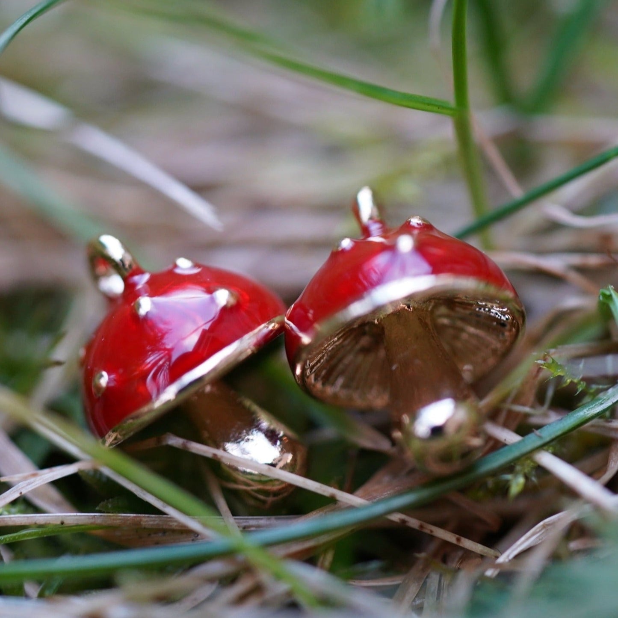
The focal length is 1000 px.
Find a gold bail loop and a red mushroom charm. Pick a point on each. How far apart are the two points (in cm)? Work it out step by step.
Gold bail loop: at (109, 264), depth ≈ 5.8 cm
Red mushroom charm: at (404, 330), depth ≈ 5.5 cm
Difference in the image plane ≈ 1.7 cm
Depth difference = 5.8 - 5.5 = 0.3 cm
Distance = sqrt(difference in the image plane^2 + depth difference^2) = sqrt(1.7^2 + 0.3^2) = 1.7 cm
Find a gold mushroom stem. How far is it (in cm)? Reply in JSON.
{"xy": [245, 440], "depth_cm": 5.6}
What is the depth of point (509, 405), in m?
0.056
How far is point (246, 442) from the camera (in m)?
0.056
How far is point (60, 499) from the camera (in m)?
0.058
